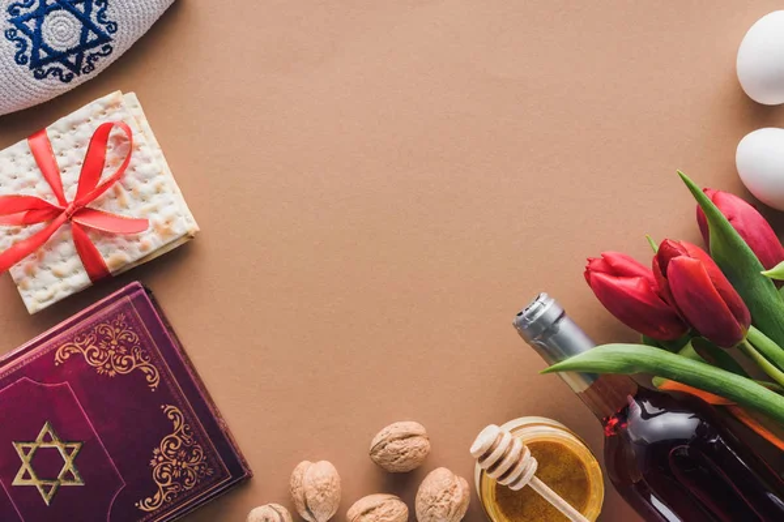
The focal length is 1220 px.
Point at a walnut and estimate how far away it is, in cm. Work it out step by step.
Location: (400, 446)
Edge pixels: (370, 457), (429, 439)
Apparent size = √((429 − 370)² + (457 − 439)²) = 62 px
Actual size ≈ 4.0 cm
Distance = focal length × actual size ÷ apparent size = 1220 × 4.0 ÷ 62 = 78.7 cm
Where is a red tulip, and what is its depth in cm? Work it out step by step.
Location: (701, 292)
Edge pixels: (661, 243), (741, 339)
Apparent size = √((741 − 661)² + (339 − 243)²) = 125 px
Actual size ≈ 6.9 cm
Distance = focal length × actual size ÷ apparent size = 1220 × 6.9 ÷ 125 = 67.3 cm
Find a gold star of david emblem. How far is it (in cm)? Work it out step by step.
Location: (64, 473)
Edge pixels: (47, 505), (49, 422)
Apparent size = √((49 − 47)² + (505 − 422)²) = 83 px
Actual size ≈ 5.4 cm
Distance = focal length × actual size ÷ apparent size = 1220 × 5.4 ÷ 83 = 79.4 cm
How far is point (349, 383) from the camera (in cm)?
81.4
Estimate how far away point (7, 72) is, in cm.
79.2
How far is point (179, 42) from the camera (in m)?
0.820
